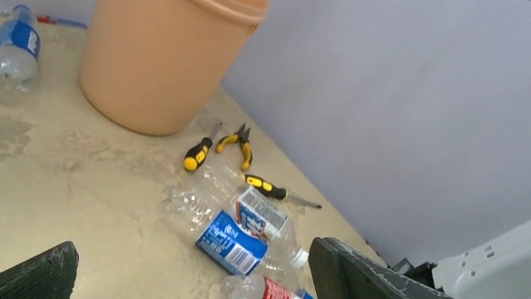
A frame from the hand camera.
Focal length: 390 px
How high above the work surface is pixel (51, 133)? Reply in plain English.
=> Measured up from the work surface, pixel (51, 133) is at 0.0 centimetres.
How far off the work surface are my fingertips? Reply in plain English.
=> The fingertips are 25.9 centimetres off the work surface.
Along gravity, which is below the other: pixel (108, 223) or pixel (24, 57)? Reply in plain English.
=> Of pixel (108, 223) and pixel (24, 57), pixel (108, 223) is lower.
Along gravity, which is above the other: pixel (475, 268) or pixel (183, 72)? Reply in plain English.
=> Of pixel (475, 268) and pixel (183, 72), pixel (475, 268) is higher.
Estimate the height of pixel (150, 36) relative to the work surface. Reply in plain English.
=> Pixel (150, 36) is 15.5 centimetres above the work surface.
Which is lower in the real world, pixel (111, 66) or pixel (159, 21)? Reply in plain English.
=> Of pixel (111, 66) and pixel (159, 21), pixel (111, 66) is lower.
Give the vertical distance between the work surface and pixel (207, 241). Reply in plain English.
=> Pixel (207, 241) is 3.2 centimetres above the work surface.
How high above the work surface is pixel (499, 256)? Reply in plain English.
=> Pixel (499, 256) is 22.1 centimetres above the work surface.
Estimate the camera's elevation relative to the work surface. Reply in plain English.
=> The camera is 36.1 centimetres above the work surface.
